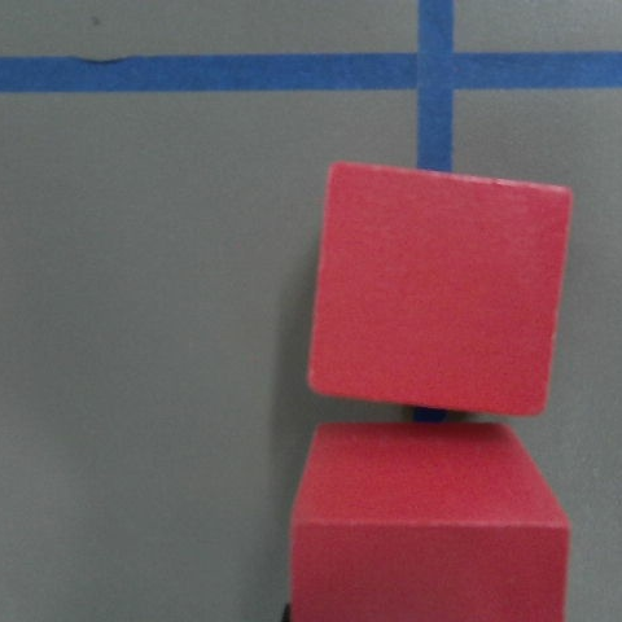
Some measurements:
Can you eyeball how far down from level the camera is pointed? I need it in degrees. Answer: 81
